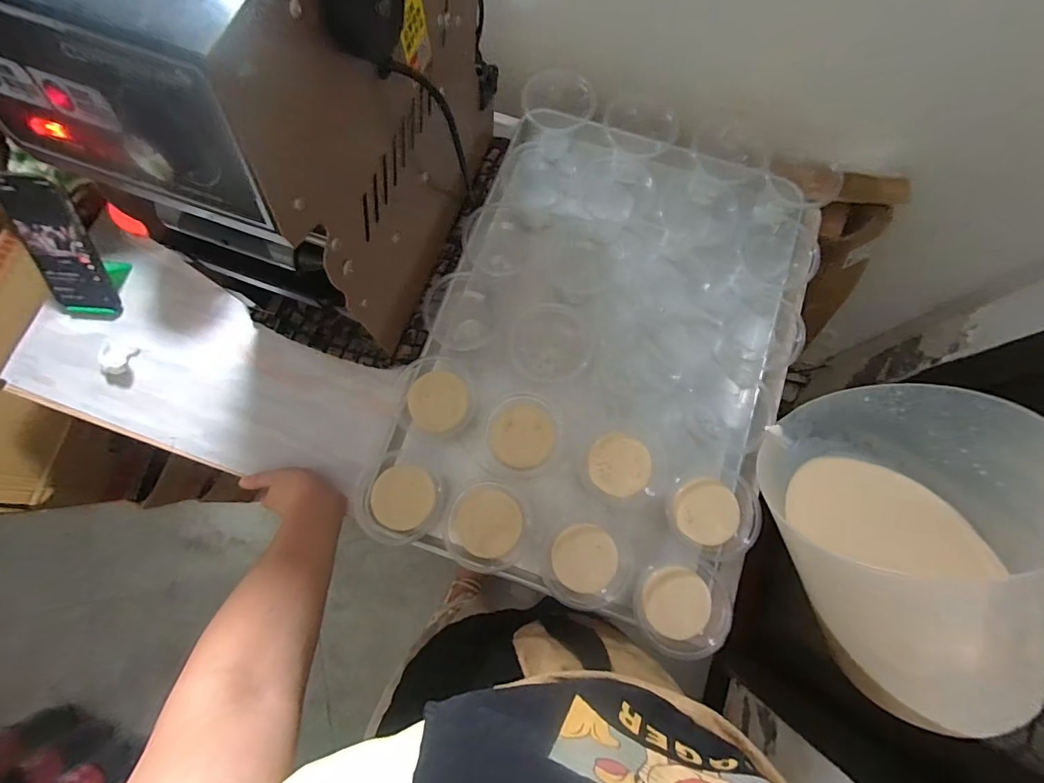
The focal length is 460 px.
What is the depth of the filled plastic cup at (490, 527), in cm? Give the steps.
Opposite edges: (485, 482), (485, 572)
Real span ≈ 10.0 cm
Apparent span = 572 - 482 = 90 px
Distance = focal length · real span / apparent span = 460 · 10.0 / 90 = 51.1 cm
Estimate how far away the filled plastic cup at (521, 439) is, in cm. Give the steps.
Opposite edges: (521, 397), (521, 471)
Real span ≈ 8.6 cm
Apparent span = 471 - 397 = 74 px
Distance = focal length · real span / apparent span = 460 · 8.6 / 74 = 53.5 cm
